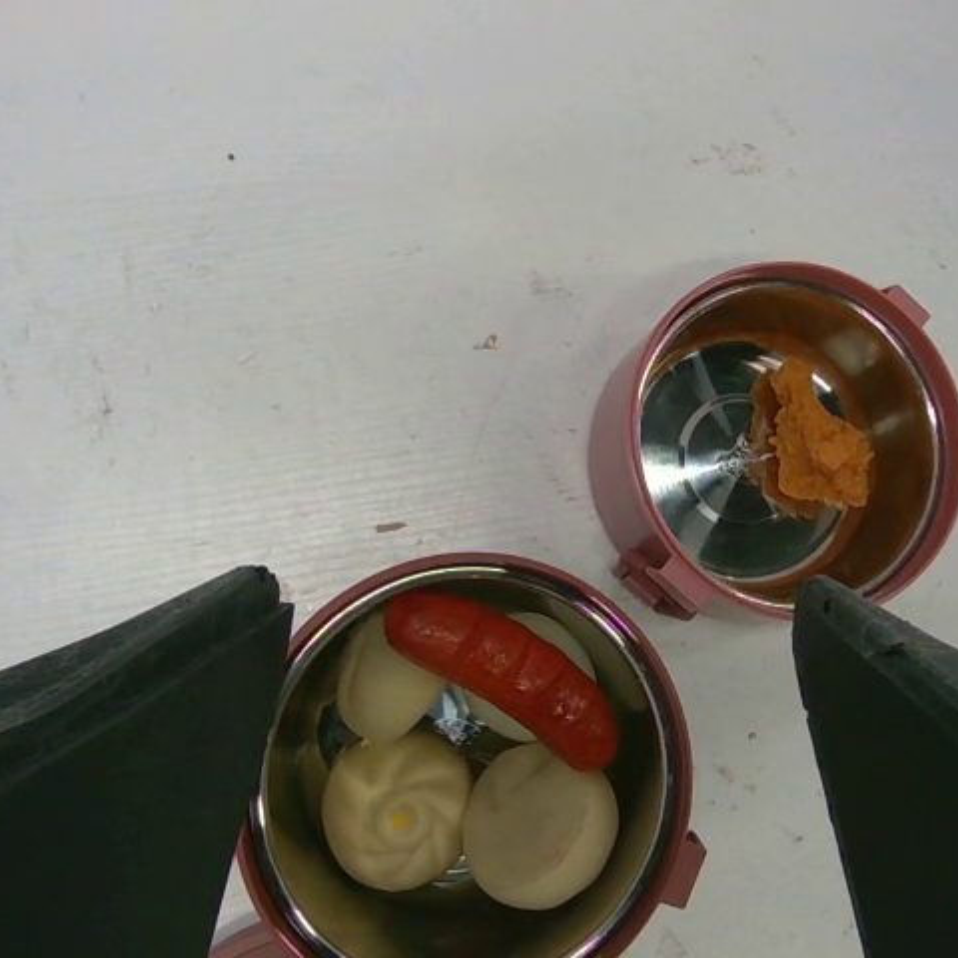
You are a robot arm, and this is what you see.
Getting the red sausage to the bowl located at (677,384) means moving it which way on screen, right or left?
right
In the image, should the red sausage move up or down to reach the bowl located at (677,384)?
up
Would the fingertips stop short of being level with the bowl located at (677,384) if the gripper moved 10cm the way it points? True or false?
true
